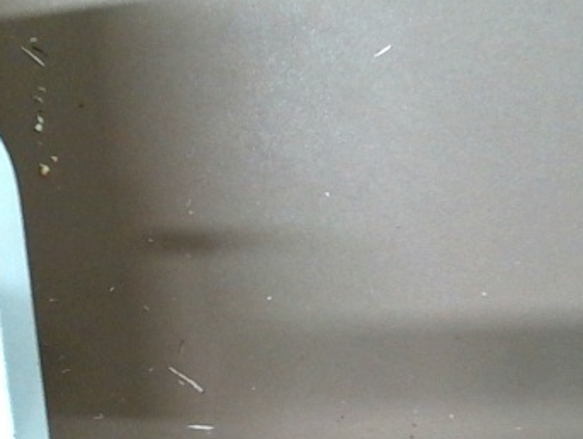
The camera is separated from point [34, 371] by 0.116 metres.
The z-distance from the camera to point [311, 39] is 0.252 metres.
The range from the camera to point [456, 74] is 0.244 metres.
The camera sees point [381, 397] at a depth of 0.256 metres.
